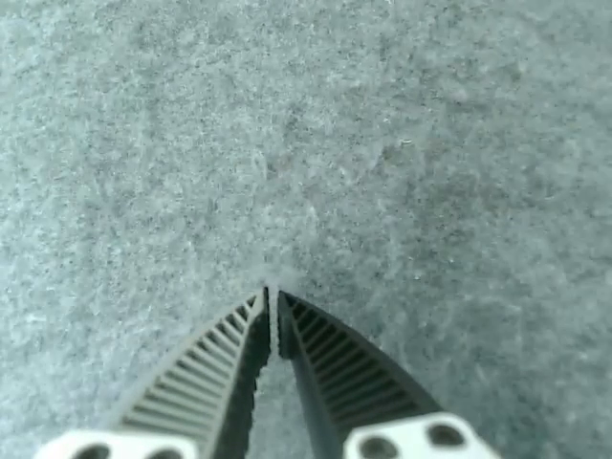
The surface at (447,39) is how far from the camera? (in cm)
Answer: 18.2 cm or so.
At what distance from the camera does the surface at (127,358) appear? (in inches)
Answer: It's 6.1 in away.
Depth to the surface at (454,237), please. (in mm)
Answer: The depth is 159 mm.
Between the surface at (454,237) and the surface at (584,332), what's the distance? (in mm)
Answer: I'd say 53 mm.
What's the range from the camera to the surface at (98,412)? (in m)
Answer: Somewhere near 0.150 m.
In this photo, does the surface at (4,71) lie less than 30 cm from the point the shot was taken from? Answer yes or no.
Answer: Yes
